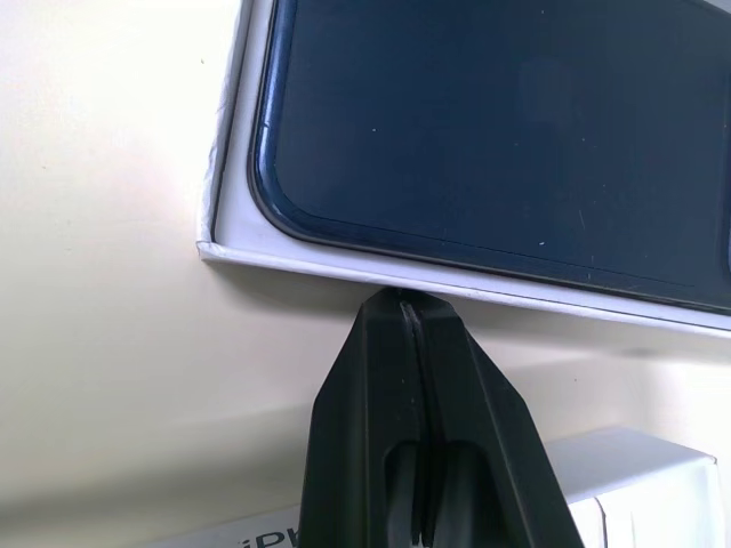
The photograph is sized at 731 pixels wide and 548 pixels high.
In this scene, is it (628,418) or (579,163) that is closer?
(579,163)

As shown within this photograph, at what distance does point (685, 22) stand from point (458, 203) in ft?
0.33

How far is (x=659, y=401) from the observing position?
0.494 feet

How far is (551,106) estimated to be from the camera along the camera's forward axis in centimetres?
10.7

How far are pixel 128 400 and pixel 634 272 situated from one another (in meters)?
0.12

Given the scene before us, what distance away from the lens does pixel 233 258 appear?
83mm

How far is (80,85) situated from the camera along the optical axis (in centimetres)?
9.8

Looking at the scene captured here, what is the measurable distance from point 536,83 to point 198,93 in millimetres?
80

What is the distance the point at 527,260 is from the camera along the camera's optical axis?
0.10 metres

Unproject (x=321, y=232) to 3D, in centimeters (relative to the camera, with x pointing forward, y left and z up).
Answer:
(8.6, 0.7, 0.8)

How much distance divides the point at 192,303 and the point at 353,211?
0.04m

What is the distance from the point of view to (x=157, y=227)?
101mm

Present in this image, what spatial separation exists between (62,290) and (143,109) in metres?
0.04

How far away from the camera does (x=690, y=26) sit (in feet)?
0.42

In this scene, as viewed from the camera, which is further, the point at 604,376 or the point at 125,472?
the point at 604,376

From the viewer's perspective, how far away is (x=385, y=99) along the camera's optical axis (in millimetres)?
94

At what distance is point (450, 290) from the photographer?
9.3 cm

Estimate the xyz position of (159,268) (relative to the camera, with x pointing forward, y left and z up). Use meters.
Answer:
(0.101, 0.045, 0.001)

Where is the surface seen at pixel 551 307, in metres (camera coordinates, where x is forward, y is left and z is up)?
(0.102, -0.043, -0.008)

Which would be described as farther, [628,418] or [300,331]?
[628,418]

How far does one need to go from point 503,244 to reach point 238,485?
0.269ft
